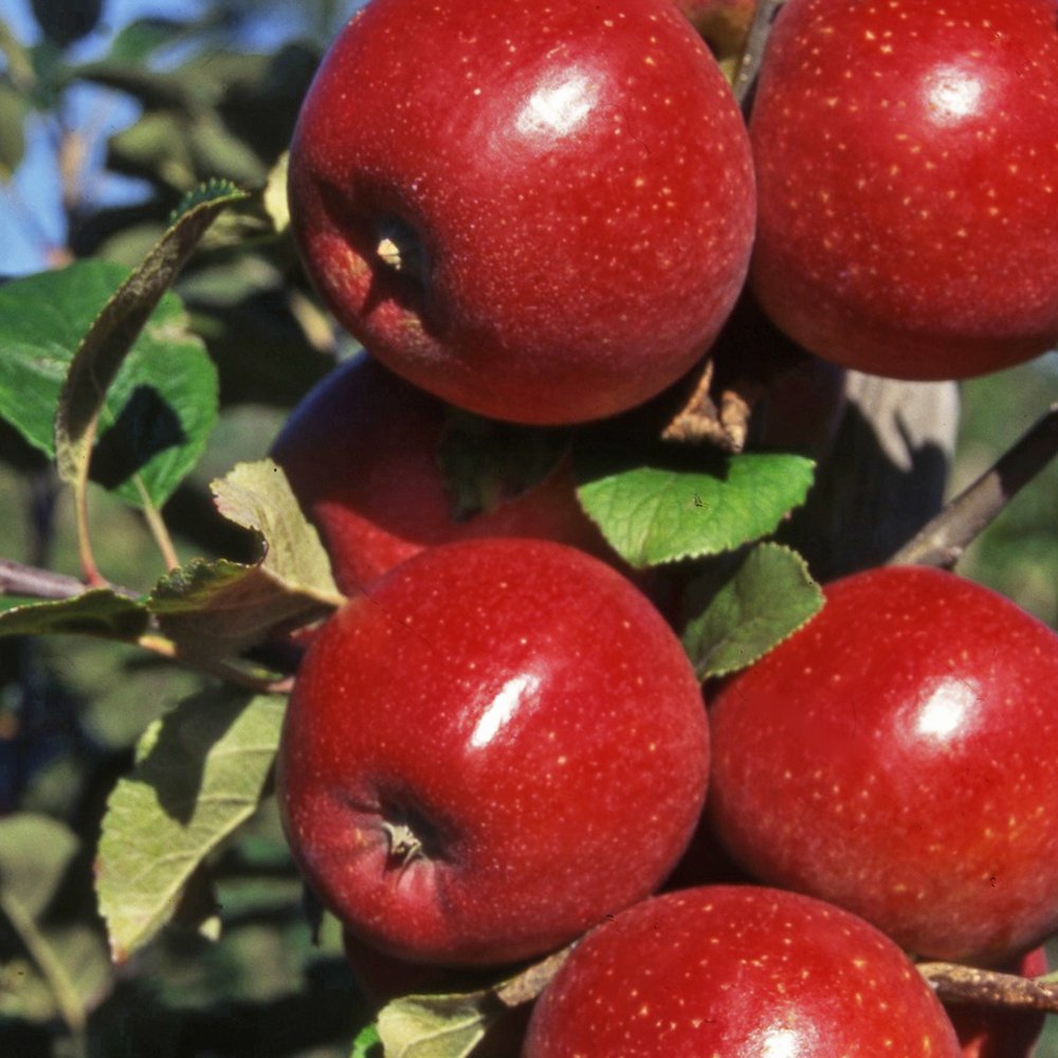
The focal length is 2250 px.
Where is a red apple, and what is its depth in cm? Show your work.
Position in the image: (490, 752)
Edges: (322, 898), (655, 613)
Size in pixels = √((655 − 322)² + (898 − 613)²) = 438 px
Actual size ≈ 7.2 cm
Distance = focal length × actual size ÷ size in pixels = 2250 × 7.2 ÷ 438 = 37.0 cm
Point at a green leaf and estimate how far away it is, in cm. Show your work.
Position in the image: (121, 338)
Edges: (59, 475), (210, 196)
Size in pixels = √((210 − 59)² + (475 − 196)²) = 317 px
Actual size ≈ 5.8 cm
Distance = focal length × actual size ÷ size in pixels = 2250 × 5.8 ÷ 317 = 41.2 cm
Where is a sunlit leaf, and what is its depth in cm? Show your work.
Position in the image: (181, 807)
Edges: (111, 953), (244, 697)
Size in pixels = √((244 − 111)² + (953 − 697)²) = 288 px
Actual size ≈ 5.3 cm
Distance = focal length × actual size ÷ size in pixels = 2250 × 5.3 ÷ 288 = 41.4 cm
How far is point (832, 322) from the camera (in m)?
0.381
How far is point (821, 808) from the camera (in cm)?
37.1
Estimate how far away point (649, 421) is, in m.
0.399
